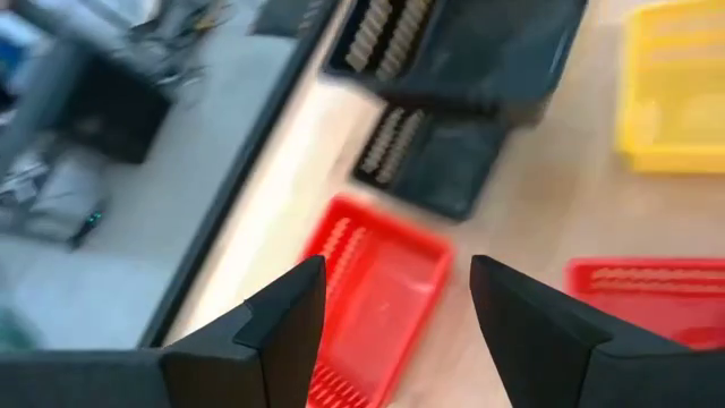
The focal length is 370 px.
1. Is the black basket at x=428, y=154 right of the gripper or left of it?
right
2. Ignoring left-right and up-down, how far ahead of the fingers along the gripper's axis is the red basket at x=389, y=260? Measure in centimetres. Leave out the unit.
20.6
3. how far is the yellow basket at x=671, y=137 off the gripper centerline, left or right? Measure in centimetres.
right by 21.7
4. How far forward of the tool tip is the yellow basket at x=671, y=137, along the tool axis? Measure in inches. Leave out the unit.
6.9
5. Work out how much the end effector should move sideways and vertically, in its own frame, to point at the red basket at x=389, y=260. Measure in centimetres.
right by 1.1; down by 10.6
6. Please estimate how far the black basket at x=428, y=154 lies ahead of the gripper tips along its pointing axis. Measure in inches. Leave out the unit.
10.1
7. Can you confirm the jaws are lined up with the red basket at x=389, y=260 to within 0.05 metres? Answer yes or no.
no
